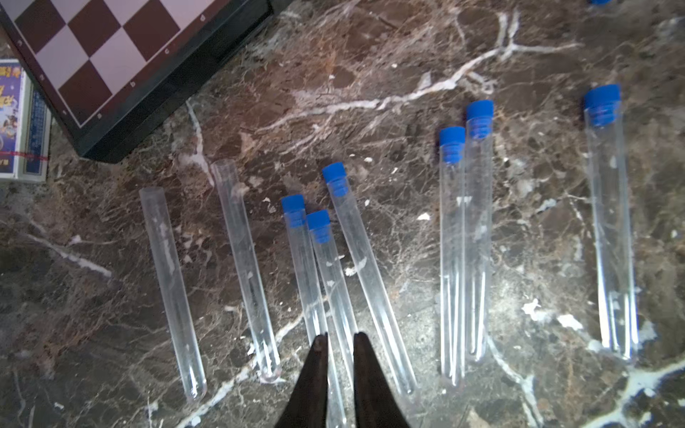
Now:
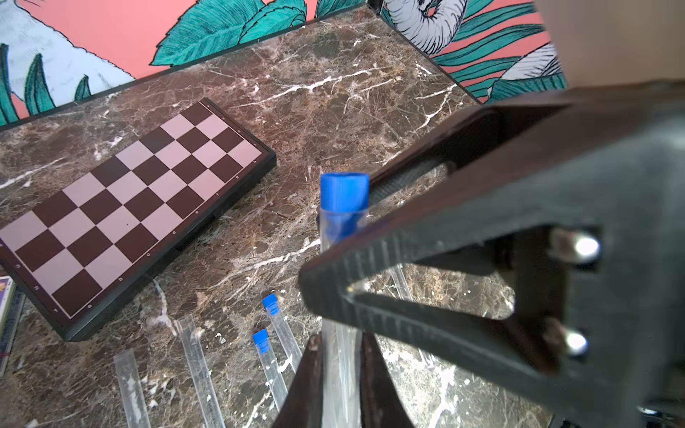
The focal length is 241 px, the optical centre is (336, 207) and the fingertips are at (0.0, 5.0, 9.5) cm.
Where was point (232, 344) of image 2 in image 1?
[284, 217]
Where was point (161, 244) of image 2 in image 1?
[185, 37]
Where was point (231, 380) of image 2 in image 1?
[278, 263]
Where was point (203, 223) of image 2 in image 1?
[253, 17]
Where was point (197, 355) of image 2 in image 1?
[239, 218]
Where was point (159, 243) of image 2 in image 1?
[182, 33]
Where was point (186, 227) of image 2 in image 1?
[220, 10]
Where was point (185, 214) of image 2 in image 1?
out of view
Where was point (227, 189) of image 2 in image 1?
out of view
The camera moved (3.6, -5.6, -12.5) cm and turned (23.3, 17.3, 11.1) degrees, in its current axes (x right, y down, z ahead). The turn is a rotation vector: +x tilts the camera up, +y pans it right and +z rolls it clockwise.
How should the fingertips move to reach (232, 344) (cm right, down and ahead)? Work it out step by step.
Match in image 1: (284, 217)
Lens distortion: small
Corrected for the turn = (284, 217) rotated by (-23.3, -17.3, -11.1) degrees = (201, 353)
Parallax in x = 201 − 232 = -31 px
Pixels from centre = 201 − 336 = -135 px
Depth = (focal length × move right − pixels from centre × move ahead) / parallax = (241 × 3.6 − (-135) × (-12.5)) / (-31) = (867.6 − 1687.5) / (-31) = -819.9 / (-31) = 26.4 cm
Right of the camera ≈ -11.5 cm
Down from the camera ≈ 14.0 cm
From the fingertips = (right, down, depth) − fingertips = (-11.5, 14.0, 26.4) − (0.0, 5.0, 9.5) = (-11.5, 9.0, 16.9) cm
Between the fingers? no
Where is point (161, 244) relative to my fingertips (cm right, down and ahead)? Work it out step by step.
Match in image 1: (185, 37)
Lens distortion: small
Corrected for the turn = (185, 37) rotated by (-23.3, -17.3, -11.1) degrees = (73, 170)
Parallax in x = 73 − 161 = -88 px
Pixels from centre = 73 − 336 = -263 px
Depth = (focal length × move right − pixels from centre × move ahead) / parallax = (241 × 3.6 − (-263) × (-12.5)) / (-88) = (867.6 − 3287.5) / (-88) = -2419.9 / (-88) = 27.5 cm
Right of the camera = (x − centre x) × depth / focal length = (161 − 336) × 27.5 / 241 = -20.0 cm
Down from the camera = (y − centre y) × depth / focal length = (244 − 207) × 27.5 / 241 = 4.2 cm
From the fingertips = (right, down, depth) − fingertips = (-20.0, 4.2, 27.5) − (0.0, 5.0, 9.5) = (-20.0, -0.8, 18.0) cm
Between the fingers? no
